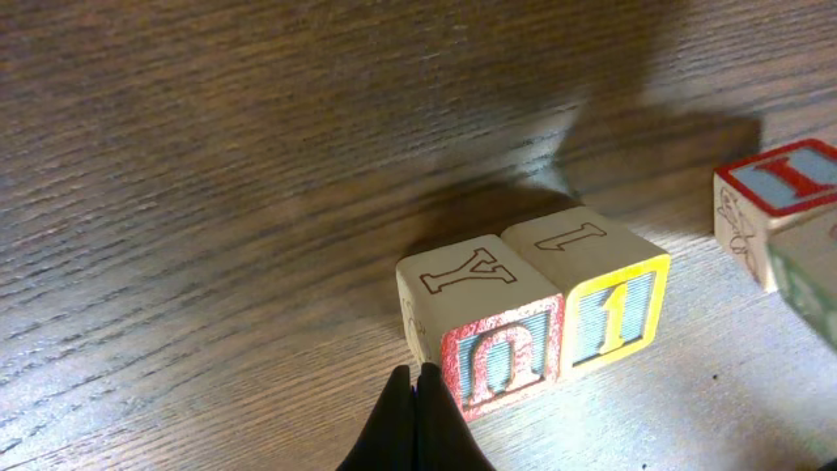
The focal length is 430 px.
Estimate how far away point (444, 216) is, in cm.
10.9
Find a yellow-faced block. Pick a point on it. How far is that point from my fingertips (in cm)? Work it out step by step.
Where the fingertips would meet: pixel (415, 386), depth ≈ 9.5 cm
Yellow-faced block: pixel (597, 261), depth ≈ 10.3 cm
Ahead = object depth − fingertip depth = 10.3 − 9.5 = 0.8 cm
Right of the fingertips ≈ 4.4 cm
Down from the fingertips ≈ -2.8 cm
Straight-line distance = √(ahead² + right² + down²) = √(0.8² + 4.4² + (-2.8)²) = 5.3 cm
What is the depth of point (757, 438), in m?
0.254
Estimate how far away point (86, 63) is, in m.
0.072
